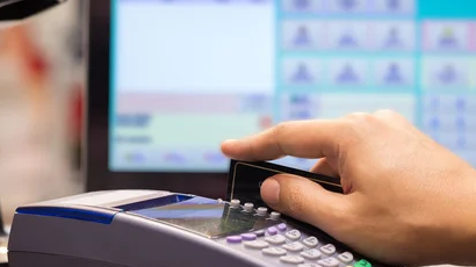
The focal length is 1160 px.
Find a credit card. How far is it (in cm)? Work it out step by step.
Pixel: (261, 172)
Edges: (228, 180), (338, 179)
Size in pixels = √((338 − 228)² + (180 − 179)²) = 110 px
True size ≈ 5.8 cm
Distance = focal length × true size ÷ size in pixels = 1160 × 5.8 ÷ 110 = 61.2 cm
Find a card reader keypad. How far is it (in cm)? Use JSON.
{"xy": [301, 251], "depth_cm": 53.7}
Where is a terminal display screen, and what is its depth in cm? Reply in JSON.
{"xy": [317, 51], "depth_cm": 86.5}
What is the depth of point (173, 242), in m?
0.53
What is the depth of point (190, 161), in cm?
86.6
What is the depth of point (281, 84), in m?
0.87
